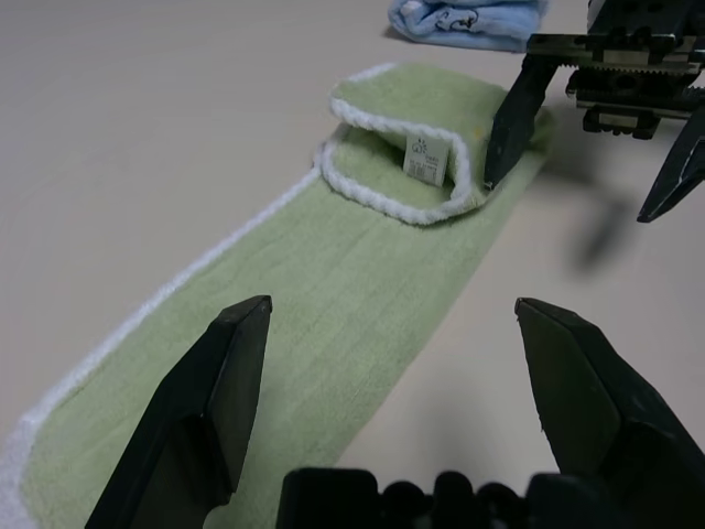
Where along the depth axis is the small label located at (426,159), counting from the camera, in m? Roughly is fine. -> around 0.25 meters
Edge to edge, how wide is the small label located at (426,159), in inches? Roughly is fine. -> around 1 inch
